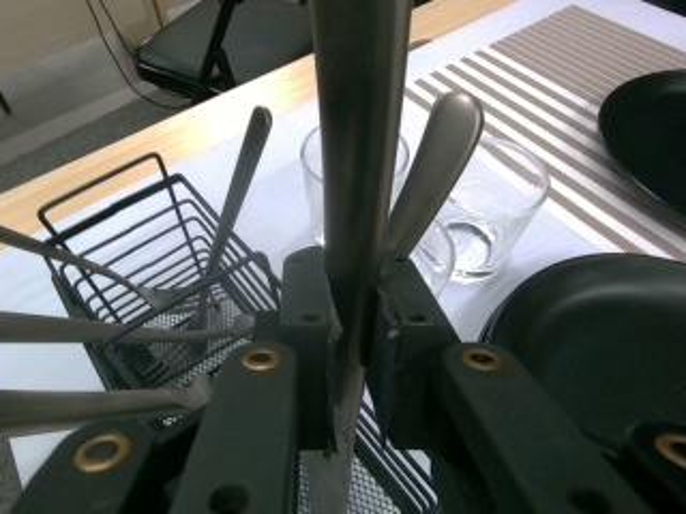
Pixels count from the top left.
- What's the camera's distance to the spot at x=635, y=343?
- That's 0.31 m.
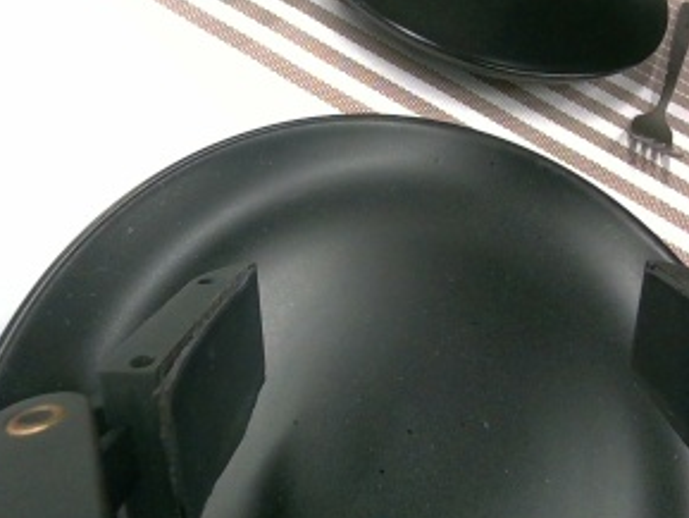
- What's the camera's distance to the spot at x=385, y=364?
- That's 0.16 m.
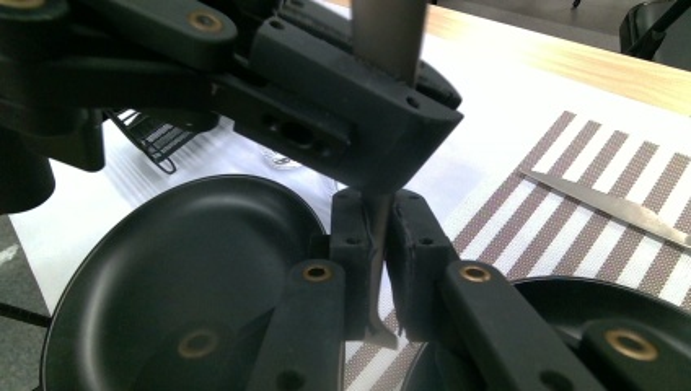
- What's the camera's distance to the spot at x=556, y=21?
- That's 1.49 m.
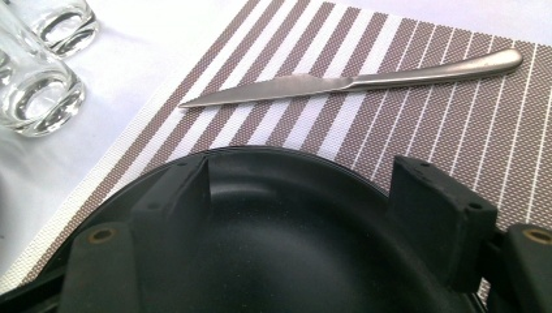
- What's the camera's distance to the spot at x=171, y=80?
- That's 0.23 m.
